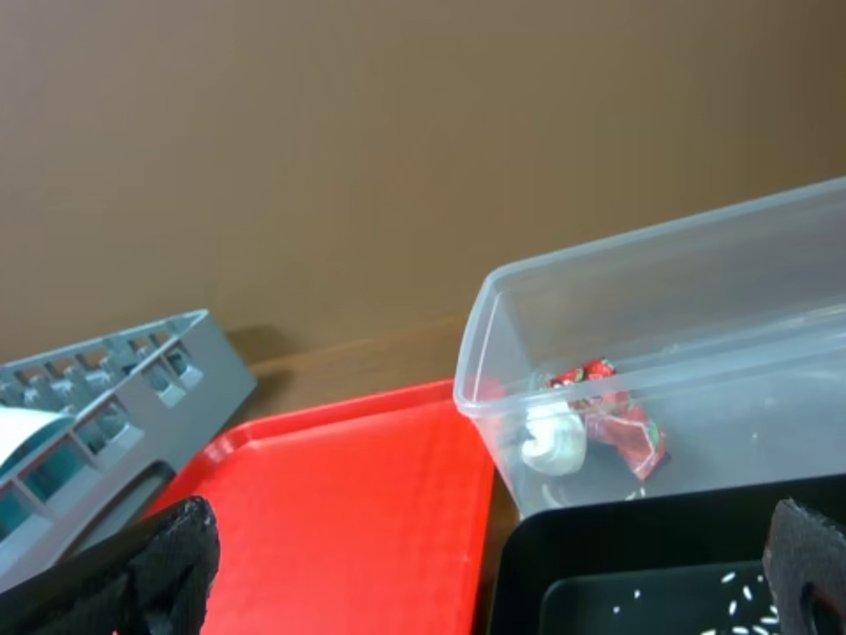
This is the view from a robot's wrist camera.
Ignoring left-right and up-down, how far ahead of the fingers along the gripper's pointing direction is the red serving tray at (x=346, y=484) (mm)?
266 millimeters
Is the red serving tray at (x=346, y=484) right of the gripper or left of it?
left
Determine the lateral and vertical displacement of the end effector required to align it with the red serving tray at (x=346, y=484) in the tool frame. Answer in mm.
left by 111 millimeters, then down by 223 millimeters
